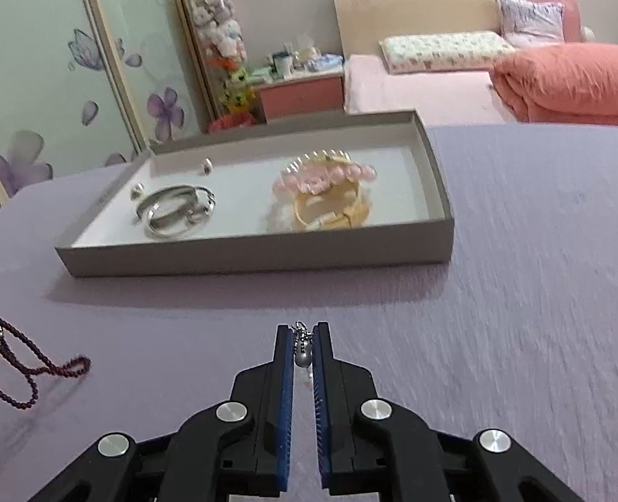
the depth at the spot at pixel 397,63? Estimated at 159.0 cm.
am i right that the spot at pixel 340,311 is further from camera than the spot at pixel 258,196 No.
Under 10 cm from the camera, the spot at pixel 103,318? No.
